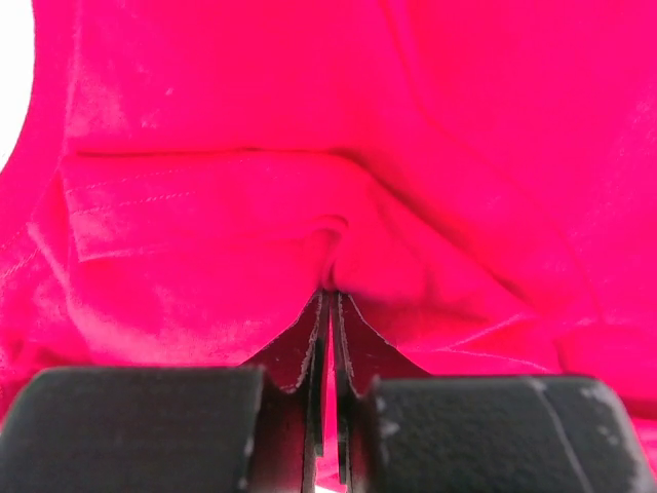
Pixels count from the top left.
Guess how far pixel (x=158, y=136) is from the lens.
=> 5.4 inches
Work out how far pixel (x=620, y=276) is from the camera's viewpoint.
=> 5.6 inches
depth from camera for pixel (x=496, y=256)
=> 5.6 inches
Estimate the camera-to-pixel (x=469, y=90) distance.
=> 4.8 inches
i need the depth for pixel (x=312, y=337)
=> 3.8 inches
